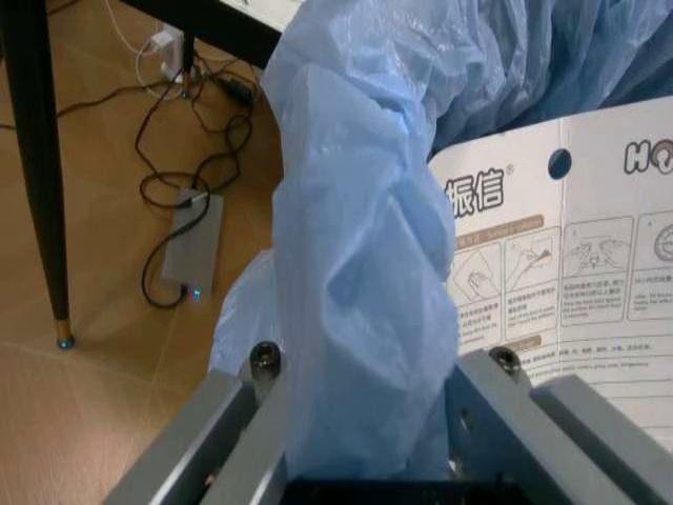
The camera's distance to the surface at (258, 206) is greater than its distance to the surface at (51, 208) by 60.7cm.
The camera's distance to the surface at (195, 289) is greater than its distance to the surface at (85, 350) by 14.3cm.
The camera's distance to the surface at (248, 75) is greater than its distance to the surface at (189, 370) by 51.7cm.
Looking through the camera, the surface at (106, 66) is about 119.8cm away.
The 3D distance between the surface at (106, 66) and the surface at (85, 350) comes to 80.0cm.
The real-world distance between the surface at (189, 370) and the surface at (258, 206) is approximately 46.6cm.
